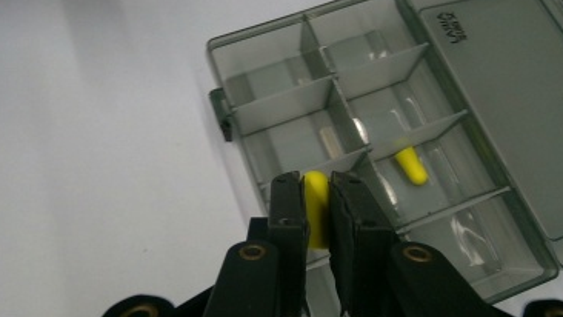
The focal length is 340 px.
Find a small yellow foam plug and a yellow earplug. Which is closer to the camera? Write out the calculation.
Small yellow foam plug: pixel (316, 180), depth ≈ 9.1 cm
Yellow earplug: pixel (406, 157), depth ≈ 21.4 cm
Depths: 9.1 < 21.4
Closer: small yellow foam plug
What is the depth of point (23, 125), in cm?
23.8
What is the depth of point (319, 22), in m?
0.218
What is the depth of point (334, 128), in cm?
23.2
